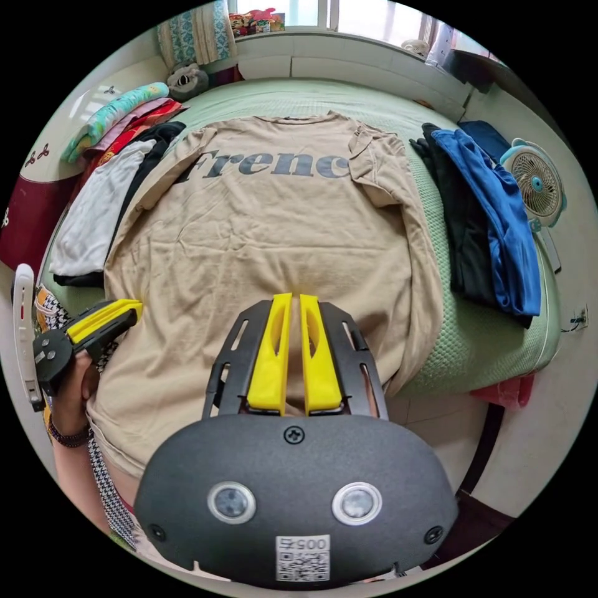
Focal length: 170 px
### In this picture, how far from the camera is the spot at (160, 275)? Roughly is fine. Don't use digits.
twenty-one centimetres

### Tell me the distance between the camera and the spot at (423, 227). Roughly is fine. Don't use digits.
nineteen centimetres

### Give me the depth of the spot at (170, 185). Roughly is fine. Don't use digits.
twenty-four centimetres

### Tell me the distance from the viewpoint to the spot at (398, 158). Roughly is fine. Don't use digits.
twenty-five centimetres

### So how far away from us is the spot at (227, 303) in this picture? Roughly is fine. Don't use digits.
twenty centimetres

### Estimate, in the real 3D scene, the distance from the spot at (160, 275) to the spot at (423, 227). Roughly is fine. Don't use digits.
thirty-eight centimetres

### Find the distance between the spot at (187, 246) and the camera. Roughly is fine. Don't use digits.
twenty-two centimetres

